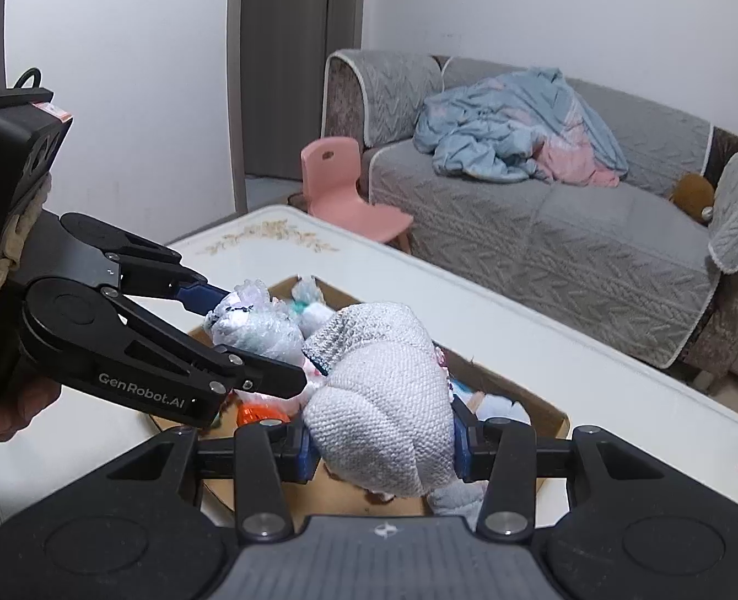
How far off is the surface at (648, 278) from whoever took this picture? About 0.92 meters.
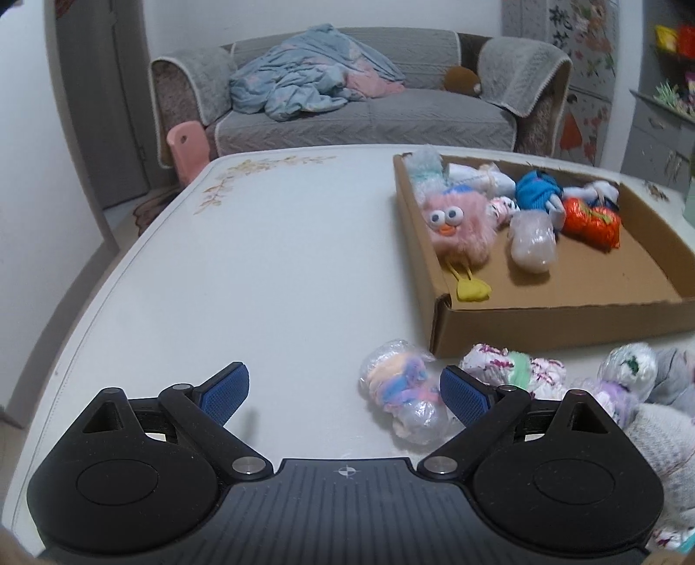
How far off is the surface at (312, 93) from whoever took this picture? About 1.03 meters.
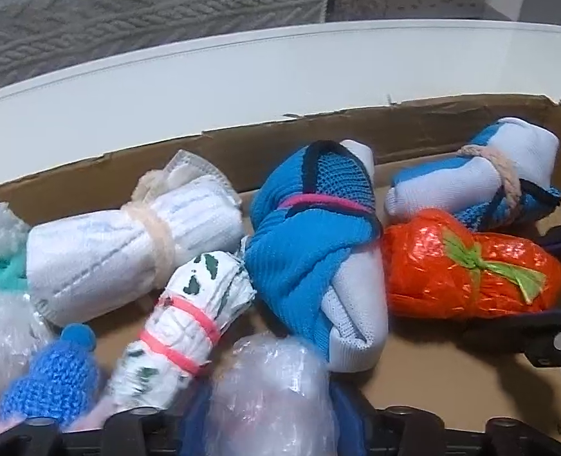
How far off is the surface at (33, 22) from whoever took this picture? About 0.82 meters.
